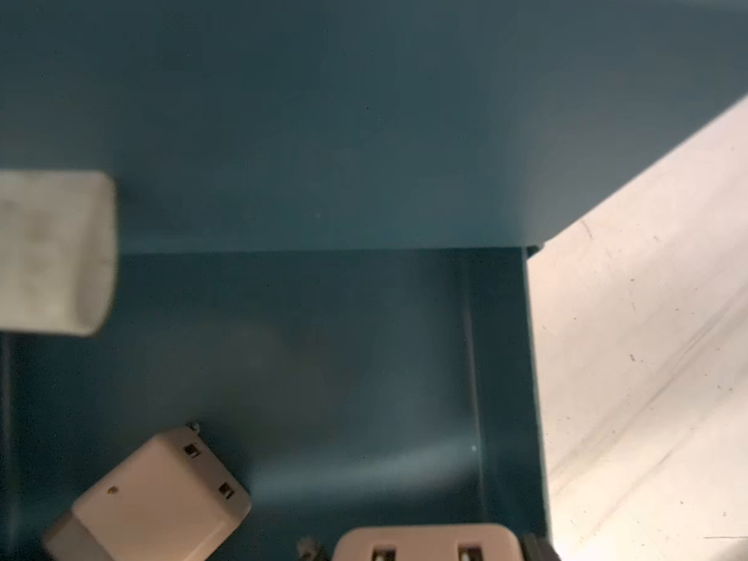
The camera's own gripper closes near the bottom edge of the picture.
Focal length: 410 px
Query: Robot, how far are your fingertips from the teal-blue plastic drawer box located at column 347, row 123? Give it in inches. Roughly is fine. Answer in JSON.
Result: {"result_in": 3}
